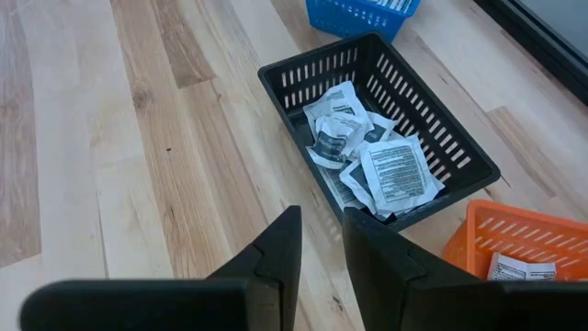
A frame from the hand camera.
**Question:** Quick one: the white packet at <342, 128> or the orange basket at <534, 237>, which is farther out from the camera?
**Answer:** the white packet

**Question:** How wide is the white packet at <342, 128> from the gripper's point of view?
**Answer:** 34 mm

**Question:** What's the range from the camera to the black basket at <360, 60>?
**Answer:** 264 mm

